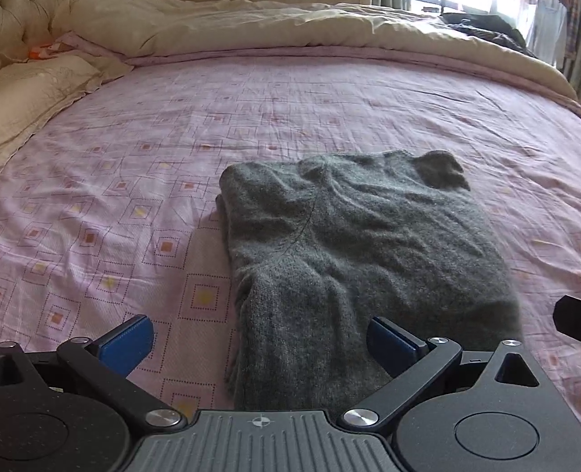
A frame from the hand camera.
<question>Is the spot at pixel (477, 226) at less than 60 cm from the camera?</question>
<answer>Yep.</answer>
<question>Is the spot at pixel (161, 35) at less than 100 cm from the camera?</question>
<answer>Yep.</answer>
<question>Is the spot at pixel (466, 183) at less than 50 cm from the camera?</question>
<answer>Yep.</answer>
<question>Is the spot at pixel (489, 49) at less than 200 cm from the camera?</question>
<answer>Yep.</answer>
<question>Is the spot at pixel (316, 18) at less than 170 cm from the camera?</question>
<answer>Yep.</answer>
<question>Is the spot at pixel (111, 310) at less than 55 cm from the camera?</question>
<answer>Yep.</answer>
